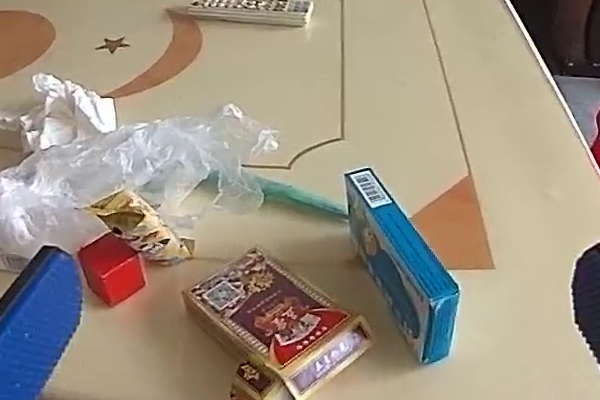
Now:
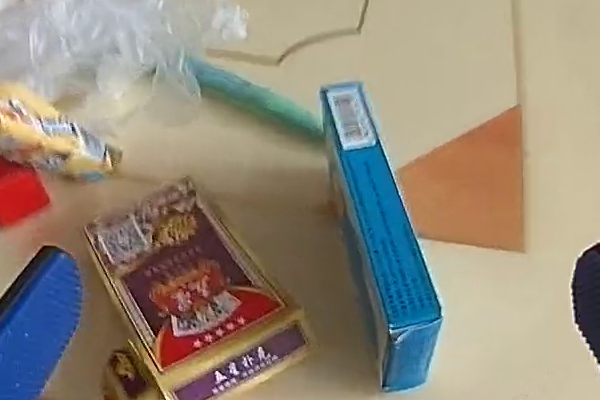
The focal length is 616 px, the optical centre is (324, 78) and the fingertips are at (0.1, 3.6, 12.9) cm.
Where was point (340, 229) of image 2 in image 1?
[370, 267]
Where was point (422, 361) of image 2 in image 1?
[449, 331]
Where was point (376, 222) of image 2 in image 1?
[406, 247]
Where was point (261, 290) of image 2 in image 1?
[331, 308]
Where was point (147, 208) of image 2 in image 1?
[232, 272]
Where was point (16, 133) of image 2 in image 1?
[149, 223]
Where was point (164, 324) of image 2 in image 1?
[272, 340]
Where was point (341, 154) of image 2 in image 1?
[372, 211]
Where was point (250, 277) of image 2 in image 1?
[321, 302]
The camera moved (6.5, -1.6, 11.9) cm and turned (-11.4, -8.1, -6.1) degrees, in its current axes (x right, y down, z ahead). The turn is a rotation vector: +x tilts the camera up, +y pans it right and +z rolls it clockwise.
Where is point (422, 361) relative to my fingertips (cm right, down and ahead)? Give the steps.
In image 1: (449, 331)
Lens distortion: noticeable, but triangulation still works here
With the camera's turn undone = (449, 331) rotated by (11.4, 8.1, 6.1) degrees = (511, 219)
Parallax in y = 219 - 361 = -142 px
Pixels from centre = 219 - 78 = 141 px
Depth = (focal length * move down - pixels from centre * move ahead) / parallax = (616 * (-1.6) - 141 * 11.9) / (-142) = (-985.6 - 1677.9) / (-142) = -2663.5 / (-142) = 18.8 cm
Right of the camera ~ 3.3 cm
Down from the camera ~ 9.4 cm
From the fingertips = (right, down, depth) - fingertips = (3.3, 9.4, 18.8) - (0.1, 3.6, 12.9) = (3.2, 5.8, 5.9) cm
Would closing now pinch that exact spot? no
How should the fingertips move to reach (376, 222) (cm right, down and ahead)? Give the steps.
In image 1: (406, 247)
Lens distortion: small
With the camera's turn undone = (406, 247) rotated by (11.4, 8.1, 6.1) degrees = (480, 135)
Parallax in x = 480 - 376 = 104 px
Pixels from centre = 480 - 324 = 156 px
Depth = (focal length * move right - pixels from centre * move ahead) / parallax = (616 * 6.5 - 156 * 11.9) / 104 = (4004 - 1856.4) / 104 = 2147.6 / 104 = 20.6 cm
Right of the camera = (x - centre x) * depth / focal length = (376 - 324) * 20.6 / 616 = 1.7 cm
Down from the camera = (y - centre y) * depth / focal length = (222 - 78) * 20.6 / 616 = 4.8 cm
From the fingertips = (right, down, depth) - fingertips = (1.7, 4.8, 20.6) - (0.1, 3.6, 12.9) = (1.6, 1.2, 7.7) cm
Would closing now pinch that exact spot? no
